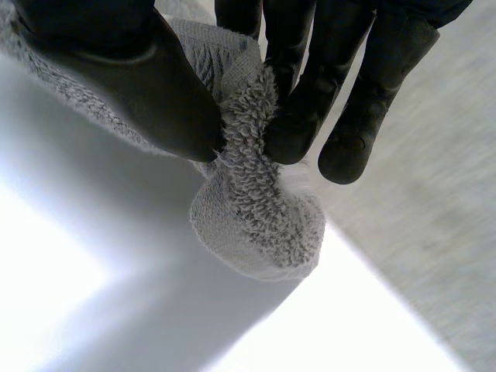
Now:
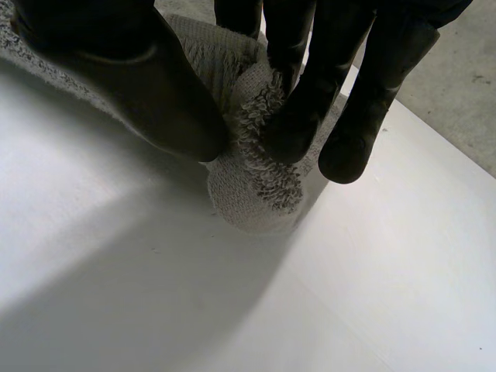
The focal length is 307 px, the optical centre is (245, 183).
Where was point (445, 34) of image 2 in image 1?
[399, 198]
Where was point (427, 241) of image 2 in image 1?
out of view
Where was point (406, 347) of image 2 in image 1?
out of view
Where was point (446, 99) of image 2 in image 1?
[401, 259]
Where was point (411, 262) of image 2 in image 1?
out of view
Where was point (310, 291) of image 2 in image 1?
out of view
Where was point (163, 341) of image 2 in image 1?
out of view
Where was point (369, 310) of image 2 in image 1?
out of view
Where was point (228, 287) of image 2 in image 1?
out of view
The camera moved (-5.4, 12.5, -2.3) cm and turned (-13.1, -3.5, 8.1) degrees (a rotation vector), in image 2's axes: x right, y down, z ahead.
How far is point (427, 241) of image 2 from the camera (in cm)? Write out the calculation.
Match in image 1: out of view, so can't triangulate
Depth by eye ≈ 28.3 cm
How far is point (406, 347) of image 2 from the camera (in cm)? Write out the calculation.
Match in image 1: out of view, so can't triangulate
Depth by eye ≈ 18.7 cm
